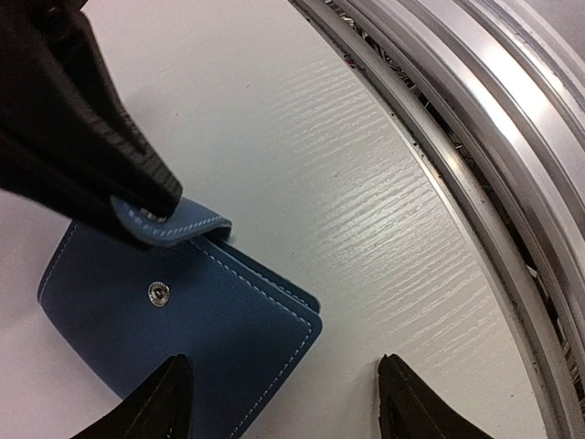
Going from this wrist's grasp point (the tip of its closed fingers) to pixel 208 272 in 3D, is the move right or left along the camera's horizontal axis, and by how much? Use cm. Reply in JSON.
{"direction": "left", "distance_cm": 2.5}

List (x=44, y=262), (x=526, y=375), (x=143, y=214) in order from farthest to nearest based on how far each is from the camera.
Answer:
(x=44, y=262), (x=526, y=375), (x=143, y=214)

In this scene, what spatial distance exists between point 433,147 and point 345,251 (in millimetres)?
61

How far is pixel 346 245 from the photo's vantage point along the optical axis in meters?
0.11

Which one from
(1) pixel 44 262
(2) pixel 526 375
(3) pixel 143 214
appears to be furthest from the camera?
(1) pixel 44 262

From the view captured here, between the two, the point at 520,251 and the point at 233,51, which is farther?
the point at 233,51

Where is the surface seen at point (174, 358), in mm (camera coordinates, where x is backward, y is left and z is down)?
(-88, 35, 46)

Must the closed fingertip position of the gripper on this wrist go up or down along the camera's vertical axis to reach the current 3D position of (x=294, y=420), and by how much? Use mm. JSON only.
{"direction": "down", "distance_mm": 24}

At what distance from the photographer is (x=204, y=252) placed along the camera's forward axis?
10.2 cm

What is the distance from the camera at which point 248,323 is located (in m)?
0.10

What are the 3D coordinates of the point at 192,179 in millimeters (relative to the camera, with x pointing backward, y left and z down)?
(-129, 39, -15)

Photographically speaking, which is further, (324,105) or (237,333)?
(324,105)

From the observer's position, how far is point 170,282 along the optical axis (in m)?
0.10

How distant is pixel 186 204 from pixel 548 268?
0.468 ft

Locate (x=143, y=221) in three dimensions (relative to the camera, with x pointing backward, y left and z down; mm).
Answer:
(-66, 32, 2)

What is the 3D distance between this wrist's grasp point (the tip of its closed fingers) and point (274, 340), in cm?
1.3

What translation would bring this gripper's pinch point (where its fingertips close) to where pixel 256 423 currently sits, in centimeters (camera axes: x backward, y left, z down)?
(-0.8, 1.0, 2.7)

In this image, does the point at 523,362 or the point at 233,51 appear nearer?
the point at 523,362

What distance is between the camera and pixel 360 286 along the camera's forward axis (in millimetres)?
108

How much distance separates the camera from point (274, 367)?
0.09 m

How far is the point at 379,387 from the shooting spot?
94mm

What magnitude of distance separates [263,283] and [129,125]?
6.3cm

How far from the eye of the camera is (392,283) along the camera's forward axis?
0.11 m

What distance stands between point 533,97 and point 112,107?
0.16 meters

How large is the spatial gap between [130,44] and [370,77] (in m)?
0.15

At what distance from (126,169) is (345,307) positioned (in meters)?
0.08

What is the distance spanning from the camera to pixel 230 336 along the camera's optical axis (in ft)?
0.31
